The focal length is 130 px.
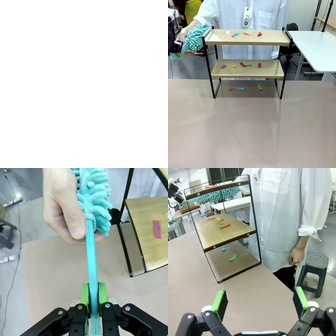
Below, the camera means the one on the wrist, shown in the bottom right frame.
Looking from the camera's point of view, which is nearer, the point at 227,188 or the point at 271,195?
the point at 227,188

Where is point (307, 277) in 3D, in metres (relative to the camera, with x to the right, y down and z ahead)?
(0.686, 0.316, 1.433)

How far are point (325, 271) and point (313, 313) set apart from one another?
1.196 m

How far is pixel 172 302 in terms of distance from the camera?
1.357 ft

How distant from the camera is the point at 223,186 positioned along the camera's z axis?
339mm

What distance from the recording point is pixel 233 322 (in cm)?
33.4

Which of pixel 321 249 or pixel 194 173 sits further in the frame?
pixel 194 173

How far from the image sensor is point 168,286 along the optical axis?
0.495 meters

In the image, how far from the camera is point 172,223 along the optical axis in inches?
85.26

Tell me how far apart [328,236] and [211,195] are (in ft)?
8.214

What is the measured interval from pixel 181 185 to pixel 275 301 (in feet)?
19.805

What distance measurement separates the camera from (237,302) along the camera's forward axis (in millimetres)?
396

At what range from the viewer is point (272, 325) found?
308mm

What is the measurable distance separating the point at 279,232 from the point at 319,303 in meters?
0.999

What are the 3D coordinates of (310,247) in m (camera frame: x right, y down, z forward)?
(1.014, -0.086, 2.007)

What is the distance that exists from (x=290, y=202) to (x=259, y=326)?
494 millimetres

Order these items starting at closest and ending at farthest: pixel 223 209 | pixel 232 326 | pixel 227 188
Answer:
pixel 232 326 < pixel 227 188 < pixel 223 209

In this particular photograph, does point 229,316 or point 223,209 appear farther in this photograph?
point 223,209

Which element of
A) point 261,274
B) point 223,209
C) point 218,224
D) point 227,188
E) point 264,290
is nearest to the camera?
point 227,188

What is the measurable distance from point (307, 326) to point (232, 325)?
317 millimetres

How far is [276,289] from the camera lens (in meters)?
0.420

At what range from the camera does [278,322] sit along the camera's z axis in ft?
1.029

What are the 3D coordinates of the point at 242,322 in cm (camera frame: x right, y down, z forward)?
(-2.9, 20.7, 33.0)
